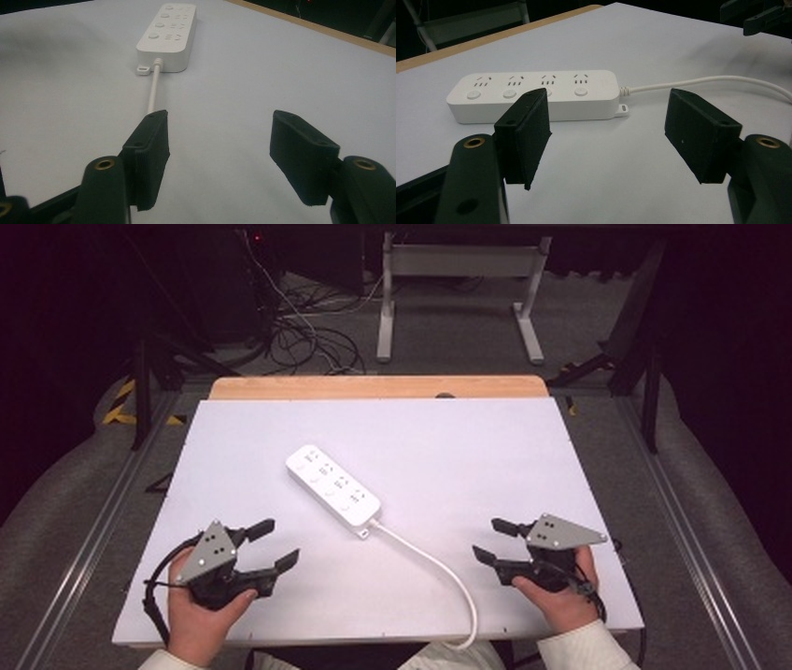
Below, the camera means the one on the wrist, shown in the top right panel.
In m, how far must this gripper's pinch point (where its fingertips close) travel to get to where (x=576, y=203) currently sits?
0.108

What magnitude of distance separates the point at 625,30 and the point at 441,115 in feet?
1.332

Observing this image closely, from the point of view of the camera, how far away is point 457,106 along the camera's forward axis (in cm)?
22.7

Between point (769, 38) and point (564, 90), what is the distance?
48.3 cm

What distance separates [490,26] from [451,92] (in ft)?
6.096

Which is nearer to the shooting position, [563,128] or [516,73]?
[563,128]

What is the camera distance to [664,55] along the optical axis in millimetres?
383

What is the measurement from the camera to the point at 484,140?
7.3cm

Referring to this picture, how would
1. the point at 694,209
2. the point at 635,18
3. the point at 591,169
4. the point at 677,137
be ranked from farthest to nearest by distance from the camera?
the point at 635,18
the point at 591,169
the point at 694,209
the point at 677,137

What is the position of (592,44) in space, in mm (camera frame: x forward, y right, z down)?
(423, -3, -142)

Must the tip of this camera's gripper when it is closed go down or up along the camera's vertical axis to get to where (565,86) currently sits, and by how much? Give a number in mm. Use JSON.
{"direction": "up", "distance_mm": 28}

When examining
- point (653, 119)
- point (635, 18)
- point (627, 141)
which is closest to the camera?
point (627, 141)

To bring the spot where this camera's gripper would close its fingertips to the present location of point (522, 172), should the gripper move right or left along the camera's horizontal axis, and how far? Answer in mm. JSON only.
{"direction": "left", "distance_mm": 33}

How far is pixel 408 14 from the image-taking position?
1.370m

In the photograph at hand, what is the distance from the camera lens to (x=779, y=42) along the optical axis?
0.423 metres

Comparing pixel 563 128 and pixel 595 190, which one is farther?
pixel 563 128

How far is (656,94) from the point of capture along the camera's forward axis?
29.1cm

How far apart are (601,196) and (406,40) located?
6.337ft

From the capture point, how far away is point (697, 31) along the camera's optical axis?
47.7cm

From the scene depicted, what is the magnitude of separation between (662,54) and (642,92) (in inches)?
5.34

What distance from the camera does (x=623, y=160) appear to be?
0.679 feet

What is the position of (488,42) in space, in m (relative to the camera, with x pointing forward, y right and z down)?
(0.473, -0.247, -0.164)

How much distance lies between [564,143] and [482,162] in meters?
0.164

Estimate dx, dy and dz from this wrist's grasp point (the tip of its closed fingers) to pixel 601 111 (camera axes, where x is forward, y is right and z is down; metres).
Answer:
(0.134, 0.005, 0.004)

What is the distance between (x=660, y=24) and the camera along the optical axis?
0.522 m

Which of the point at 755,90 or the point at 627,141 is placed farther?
the point at 755,90

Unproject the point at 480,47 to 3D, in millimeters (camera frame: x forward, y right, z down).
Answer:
(413, -233, -132)
